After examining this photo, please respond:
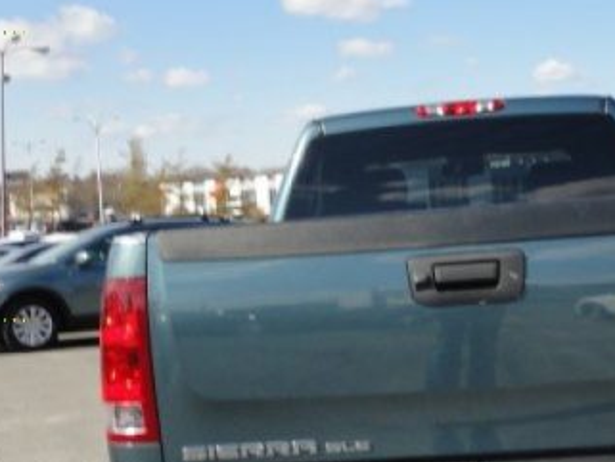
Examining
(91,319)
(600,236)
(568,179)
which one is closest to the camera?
(600,236)

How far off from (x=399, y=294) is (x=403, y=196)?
1.85 meters

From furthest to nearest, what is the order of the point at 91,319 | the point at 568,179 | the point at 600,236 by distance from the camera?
the point at 91,319
the point at 568,179
the point at 600,236

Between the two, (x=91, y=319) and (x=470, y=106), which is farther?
(x=91, y=319)

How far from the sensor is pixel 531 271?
3139 mm

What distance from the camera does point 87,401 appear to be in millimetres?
10888

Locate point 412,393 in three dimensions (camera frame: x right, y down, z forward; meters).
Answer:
(0.30, 0.46, 3.23)

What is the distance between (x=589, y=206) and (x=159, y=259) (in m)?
1.24

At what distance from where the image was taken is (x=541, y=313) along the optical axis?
314 cm

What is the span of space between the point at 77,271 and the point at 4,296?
40.7 inches

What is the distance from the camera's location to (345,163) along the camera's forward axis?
16.3 feet

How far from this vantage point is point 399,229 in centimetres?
321

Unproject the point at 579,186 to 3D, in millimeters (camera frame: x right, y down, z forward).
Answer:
(1151, -186, 4742)

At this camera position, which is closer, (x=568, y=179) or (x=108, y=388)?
(x=108, y=388)

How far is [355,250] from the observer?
10.6 feet

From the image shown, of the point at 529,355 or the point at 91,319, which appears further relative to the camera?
the point at 91,319

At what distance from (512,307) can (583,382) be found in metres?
0.29

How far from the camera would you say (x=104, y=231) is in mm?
17525

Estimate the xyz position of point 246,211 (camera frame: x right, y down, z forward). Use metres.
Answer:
(-3.69, -1.17, 69.74)

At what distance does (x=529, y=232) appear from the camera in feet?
10.4

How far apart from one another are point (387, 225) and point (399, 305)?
0.23m

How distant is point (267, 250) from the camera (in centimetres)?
326

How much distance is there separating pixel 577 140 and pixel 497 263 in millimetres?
1867
